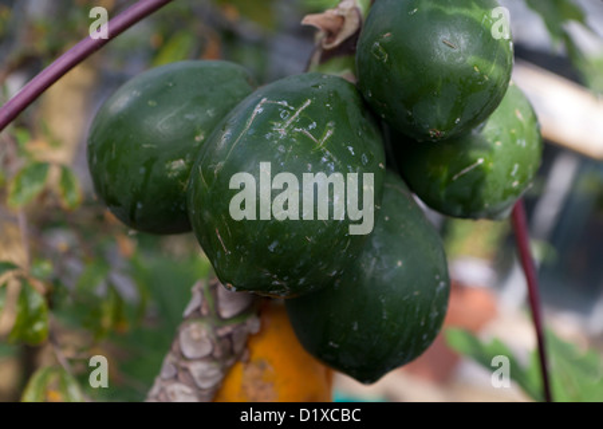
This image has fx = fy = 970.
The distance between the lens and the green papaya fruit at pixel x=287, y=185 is 57cm.
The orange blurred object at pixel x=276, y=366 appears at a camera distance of 71cm.
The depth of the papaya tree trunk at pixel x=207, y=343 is 68cm.
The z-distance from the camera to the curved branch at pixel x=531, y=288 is 73cm.
